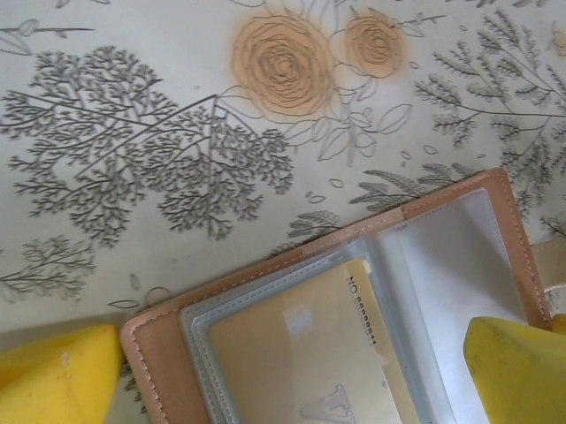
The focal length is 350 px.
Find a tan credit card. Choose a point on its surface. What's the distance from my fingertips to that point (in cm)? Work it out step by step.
Where the fingertips would meet: pixel (292, 338), depth ≈ 9.4 cm
Tan credit card: pixel (307, 357), depth ≈ 10.4 cm
Ahead = object depth - fingertip depth = 10.4 - 9.4 = 1.0 cm
Right of the fingertips ≈ 0.5 cm
Down from the fingertips ≈ 1.0 cm
Total distance = √(ahead² + right² + down²) = √(1.0² + 0.5² + 1.0²) = 1.5 cm
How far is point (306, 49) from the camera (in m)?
0.129
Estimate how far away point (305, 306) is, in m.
0.106
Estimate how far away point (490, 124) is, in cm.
15.8
